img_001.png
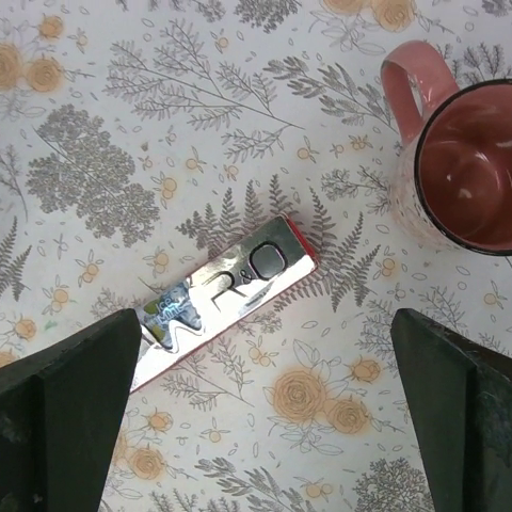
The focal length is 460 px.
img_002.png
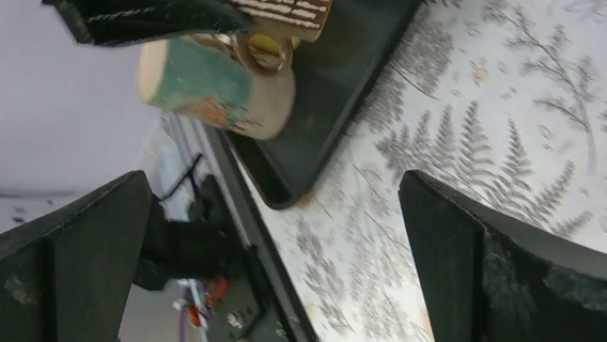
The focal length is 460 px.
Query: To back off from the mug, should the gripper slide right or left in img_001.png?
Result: Left
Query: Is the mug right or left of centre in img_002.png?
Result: Left
